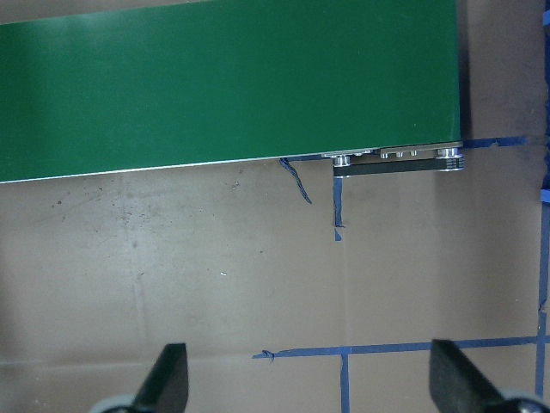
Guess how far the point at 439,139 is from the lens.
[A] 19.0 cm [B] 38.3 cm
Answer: [B]
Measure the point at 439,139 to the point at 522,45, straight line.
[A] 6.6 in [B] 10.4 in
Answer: [A]
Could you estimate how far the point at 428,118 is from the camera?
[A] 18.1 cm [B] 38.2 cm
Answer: [B]
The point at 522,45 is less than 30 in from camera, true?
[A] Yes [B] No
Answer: [A]
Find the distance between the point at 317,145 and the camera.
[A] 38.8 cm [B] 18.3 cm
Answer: [A]
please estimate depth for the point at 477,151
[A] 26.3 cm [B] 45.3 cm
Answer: [B]
